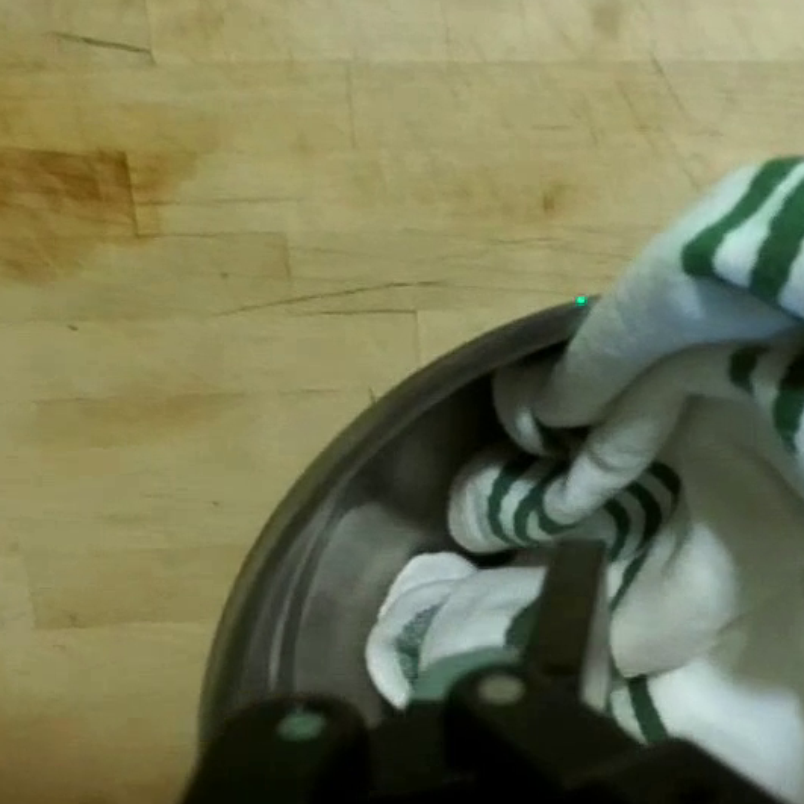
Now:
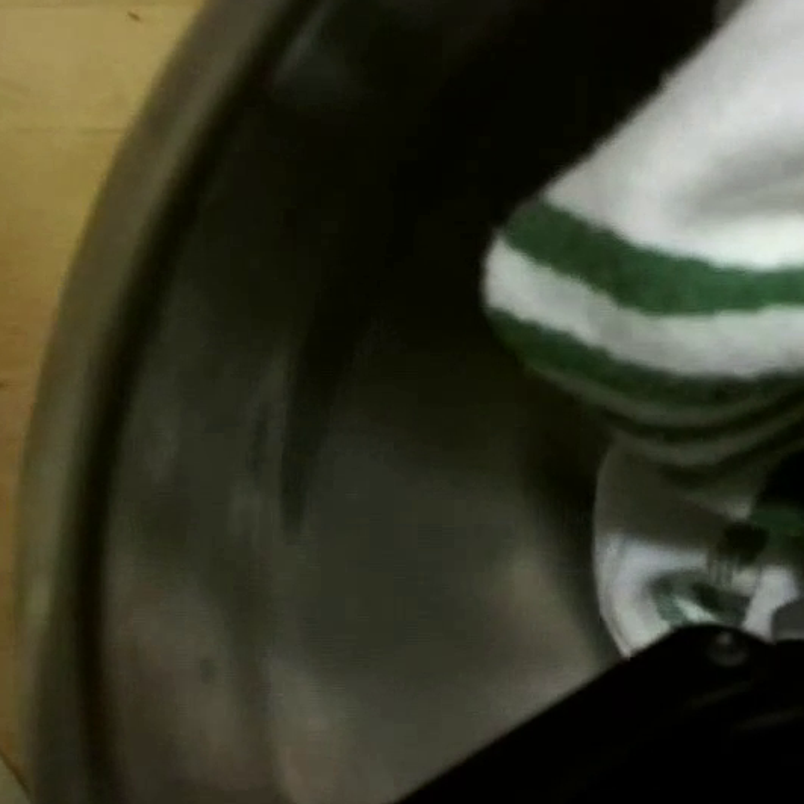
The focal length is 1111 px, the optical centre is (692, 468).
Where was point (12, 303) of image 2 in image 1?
out of view
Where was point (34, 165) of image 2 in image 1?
out of view
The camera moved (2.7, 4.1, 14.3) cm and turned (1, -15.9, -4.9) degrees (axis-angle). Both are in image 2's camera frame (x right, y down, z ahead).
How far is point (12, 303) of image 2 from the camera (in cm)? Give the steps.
Same point in image 1: out of view, so can't triangulate
Depth by eye ≈ 23.2 cm
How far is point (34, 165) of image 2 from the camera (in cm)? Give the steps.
Same point in image 1: out of view, so can't triangulate
Depth by eye ≈ 22.4 cm
